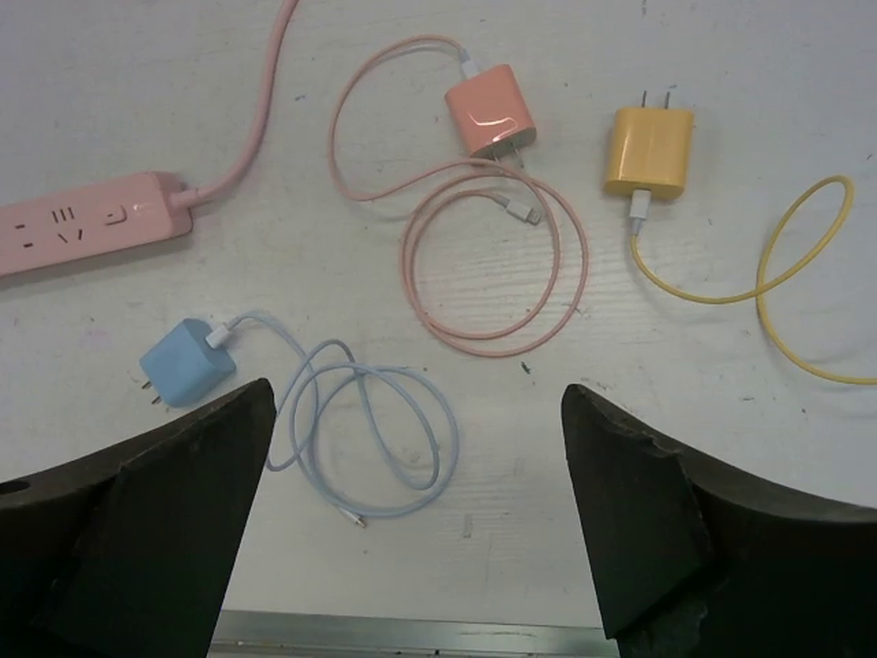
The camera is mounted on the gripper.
Question: Counting pixel columns from the left edge, does the pink plug at pixel x=489, y=111 sit in a higher-numbered column than the yellow plug at pixel x=651, y=150?
Answer: no

Question: Panning a tight window horizontally from the pink plug at pixel x=489, y=111 toward the yellow plug at pixel x=651, y=150: is that a pan to the right or left?
Answer: right

Question: If the photo were a map with north at the top, would the yellow plug at pixel x=651, y=150 be south of the blue plug at pixel x=187, y=365?
Answer: no

Question: Reading the picture as a north-up map, is the pink plug at pixel x=489, y=111 further north than the blue plug at pixel x=187, y=365?
Answer: yes

Question: If the gripper and the blue plug at pixel x=187, y=365 were listed in the camera's left-to-right order, would the blue plug at pixel x=187, y=365 come first?
Answer: yes

